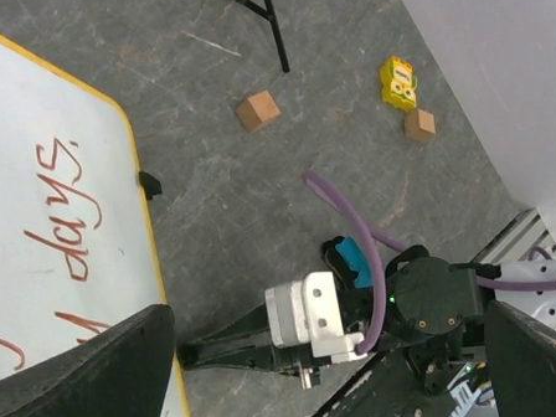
The distance between the camera and the point at (13, 215) comes out to 31.9 cm.
Between the point at (331, 27) and the point at (315, 389), the lens is nearest to the point at (315, 389).
Taking depth into account, the point at (134, 274) and the point at (56, 291) are 10.3 cm apart.
The scene depth at the point at (299, 106) is 65.0 cm.
Of the point at (134, 274) and the point at (56, 291), the more remote from the camera is the point at (134, 274).
As far as I can tell, the point at (20, 281) is 30.8 cm from the camera.
Going straight from the point at (299, 106) to the point at (331, 27) covers 14.8 cm.
